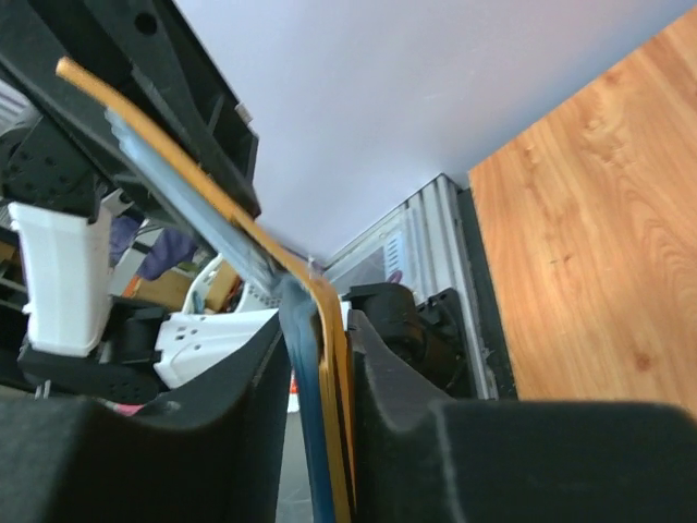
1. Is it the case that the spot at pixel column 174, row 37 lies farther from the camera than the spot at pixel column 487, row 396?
no
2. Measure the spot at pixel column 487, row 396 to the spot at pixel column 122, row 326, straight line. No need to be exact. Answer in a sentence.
Taking depth into account, the spot at pixel column 487, row 396 and the spot at pixel column 122, row 326 are 38 centimetres apart.
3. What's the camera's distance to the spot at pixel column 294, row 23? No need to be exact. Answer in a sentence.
The spot at pixel column 294, row 23 lies at roughly 55 centimetres from the camera.
